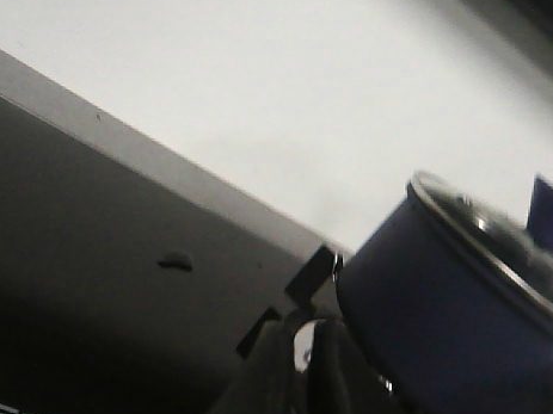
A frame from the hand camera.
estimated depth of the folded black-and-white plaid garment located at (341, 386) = No folded black-and-white plaid garment visible
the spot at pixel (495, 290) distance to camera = 28 centimeters
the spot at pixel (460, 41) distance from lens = 56 centimeters
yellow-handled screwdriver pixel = No yellow-handled screwdriver in this image
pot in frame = Yes
